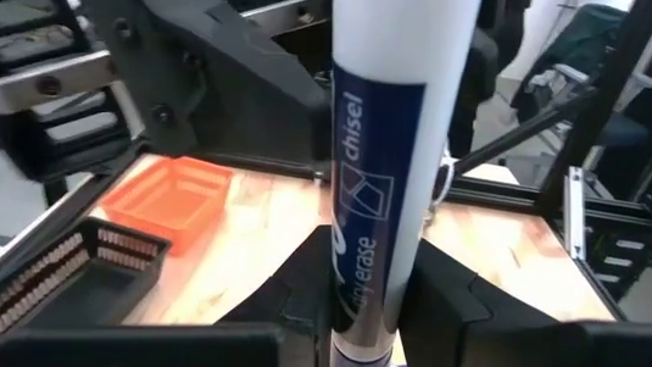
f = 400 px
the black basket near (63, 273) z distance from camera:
17 inches
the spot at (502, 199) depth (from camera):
28 inches
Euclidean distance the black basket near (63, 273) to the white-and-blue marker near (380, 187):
19 inches
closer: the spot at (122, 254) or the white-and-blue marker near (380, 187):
the white-and-blue marker near (380, 187)
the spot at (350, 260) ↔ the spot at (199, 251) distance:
18 inches
